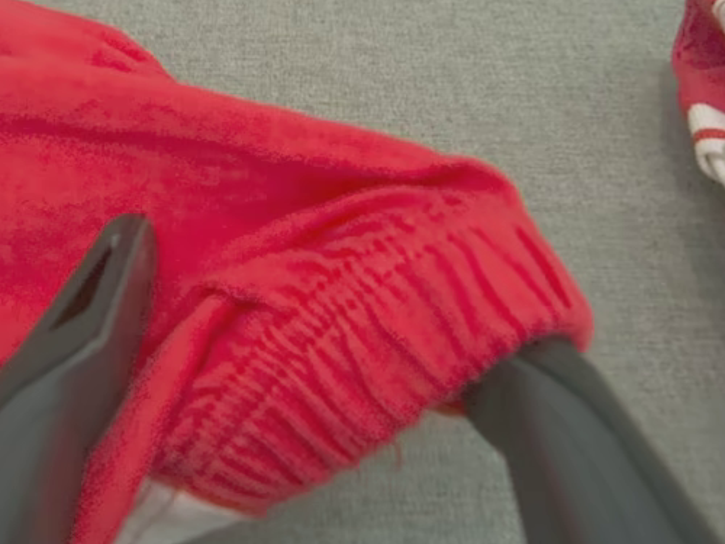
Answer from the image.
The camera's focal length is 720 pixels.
Guess how far point [268, 73] is from the lens. Give it in centimetres.
21.8 cm
What's the camera's distance to point [640, 279]? Give it in centimetres.
18.8 cm
whats closer to the camera point [634, 518] or point [425, 38]
point [634, 518]
Is point [638, 367] nearer to the camera than point [524, 135], or the other way round?
point [638, 367]
Point [638, 367] to point [268, 73], how far? Give it in centimetres.
13.0 cm
